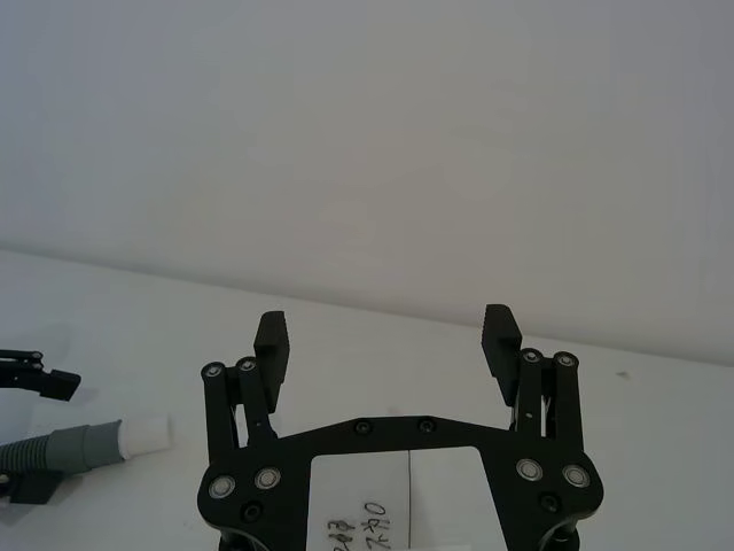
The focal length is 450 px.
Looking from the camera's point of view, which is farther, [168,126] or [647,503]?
[168,126]

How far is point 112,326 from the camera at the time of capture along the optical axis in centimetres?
42.0

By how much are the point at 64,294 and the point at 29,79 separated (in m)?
0.205

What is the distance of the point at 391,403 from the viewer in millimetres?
362

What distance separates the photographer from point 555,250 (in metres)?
0.408

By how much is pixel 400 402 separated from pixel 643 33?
1.062ft

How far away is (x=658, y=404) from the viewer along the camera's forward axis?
0.370 m

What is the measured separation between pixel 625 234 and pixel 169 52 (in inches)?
16.60

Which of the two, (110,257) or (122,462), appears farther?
(110,257)

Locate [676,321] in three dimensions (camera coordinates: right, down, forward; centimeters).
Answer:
(29.6, 4.4, 42.5)

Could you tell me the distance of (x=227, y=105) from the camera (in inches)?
15.51

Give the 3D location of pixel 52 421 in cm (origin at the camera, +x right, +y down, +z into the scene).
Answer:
(-23.1, 10.8, 33.0)

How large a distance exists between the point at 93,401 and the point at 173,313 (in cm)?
11.3

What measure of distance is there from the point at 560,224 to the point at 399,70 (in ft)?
0.619

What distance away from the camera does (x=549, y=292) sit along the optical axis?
0.432 m

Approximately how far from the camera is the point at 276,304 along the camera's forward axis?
46.0 centimetres

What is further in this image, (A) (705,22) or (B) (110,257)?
(B) (110,257)

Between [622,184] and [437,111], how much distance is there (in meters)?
0.163

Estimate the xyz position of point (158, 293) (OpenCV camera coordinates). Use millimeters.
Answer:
(-214, 18, 467)

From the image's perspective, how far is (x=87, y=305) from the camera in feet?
1.463

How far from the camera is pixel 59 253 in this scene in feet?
1.716
